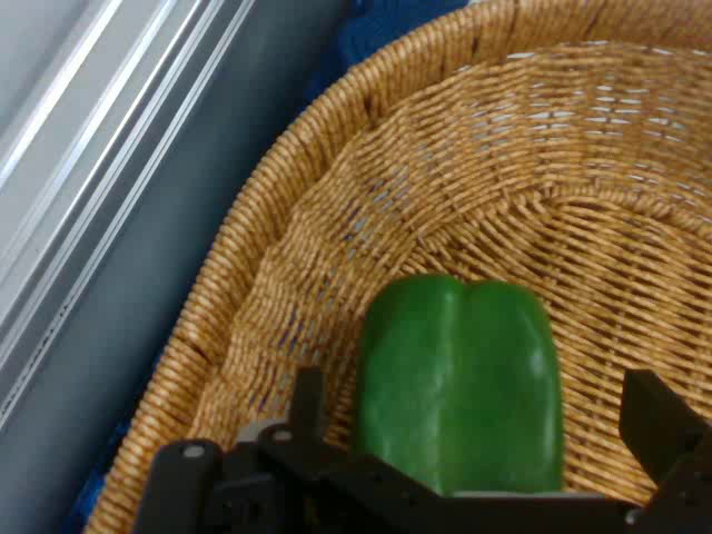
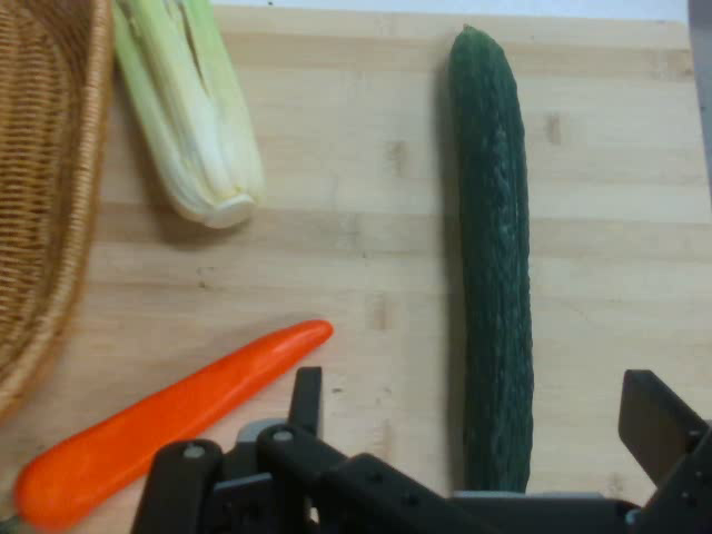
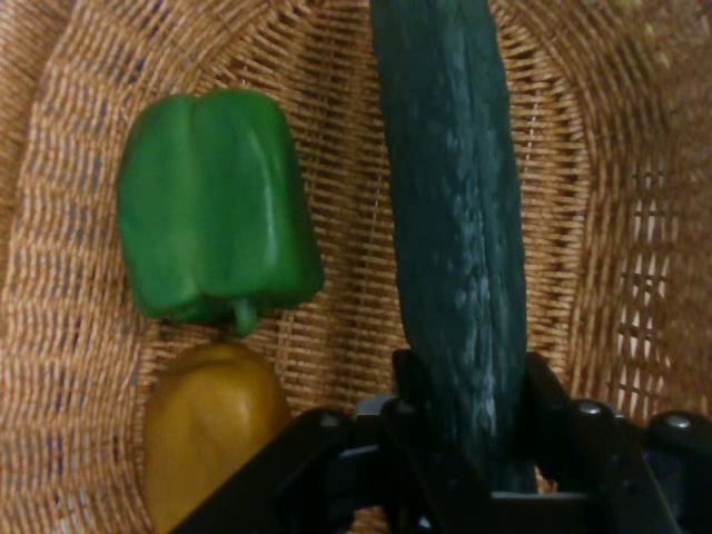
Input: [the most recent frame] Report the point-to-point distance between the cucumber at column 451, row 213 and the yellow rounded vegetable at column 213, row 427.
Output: 127 millimetres
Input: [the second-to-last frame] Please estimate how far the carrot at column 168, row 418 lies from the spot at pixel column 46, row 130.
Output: 196 millimetres
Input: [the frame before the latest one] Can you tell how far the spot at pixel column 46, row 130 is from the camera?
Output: 406 millimetres
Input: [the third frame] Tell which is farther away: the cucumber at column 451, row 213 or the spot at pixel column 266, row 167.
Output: the spot at pixel column 266, row 167
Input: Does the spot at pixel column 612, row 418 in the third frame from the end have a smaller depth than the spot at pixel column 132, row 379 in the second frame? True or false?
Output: true
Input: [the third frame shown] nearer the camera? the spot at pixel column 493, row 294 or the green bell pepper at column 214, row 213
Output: the spot at pixel column 493, row 294
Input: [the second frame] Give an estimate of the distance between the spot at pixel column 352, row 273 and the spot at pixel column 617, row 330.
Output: 155 millimetres
